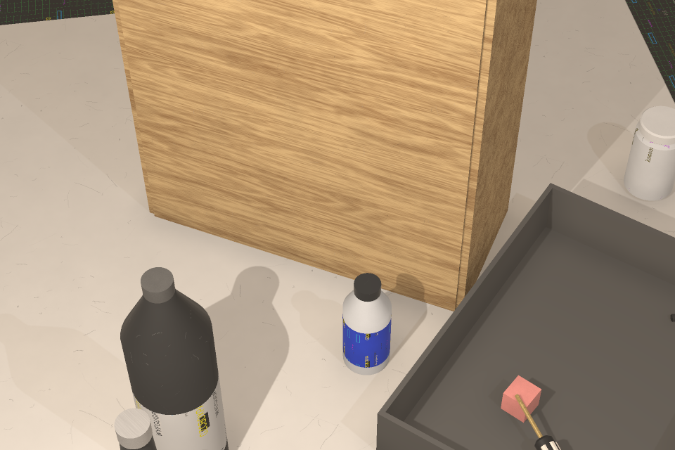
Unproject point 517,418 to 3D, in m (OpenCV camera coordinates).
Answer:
(0.201, 0.216, 1.413)

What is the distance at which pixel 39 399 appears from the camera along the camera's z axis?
4.722 ft

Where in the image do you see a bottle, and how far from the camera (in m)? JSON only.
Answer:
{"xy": [174, 366], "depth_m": 1.184}

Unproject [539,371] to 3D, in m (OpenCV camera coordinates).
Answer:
(0.233, 0.169, 1.456)

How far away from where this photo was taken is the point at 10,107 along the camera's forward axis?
1.762 m

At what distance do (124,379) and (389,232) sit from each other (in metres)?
0.349

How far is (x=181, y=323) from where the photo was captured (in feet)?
3.857

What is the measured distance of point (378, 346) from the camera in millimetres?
1423

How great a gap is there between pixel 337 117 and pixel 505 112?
18.7cm

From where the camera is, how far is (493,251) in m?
1.582

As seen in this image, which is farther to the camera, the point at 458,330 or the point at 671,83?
the point at 671,83

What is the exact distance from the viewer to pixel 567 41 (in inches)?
72.77

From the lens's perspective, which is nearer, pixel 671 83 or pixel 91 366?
pixel 91 366

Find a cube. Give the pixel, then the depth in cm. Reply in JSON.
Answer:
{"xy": [525, 394], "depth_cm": 139.9}

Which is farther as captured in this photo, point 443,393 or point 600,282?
point 600,282

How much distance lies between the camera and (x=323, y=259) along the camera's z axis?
1.549m

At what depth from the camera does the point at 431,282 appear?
1.496 metres

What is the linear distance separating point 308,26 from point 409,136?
0.525ft

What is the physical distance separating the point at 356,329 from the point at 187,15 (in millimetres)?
387
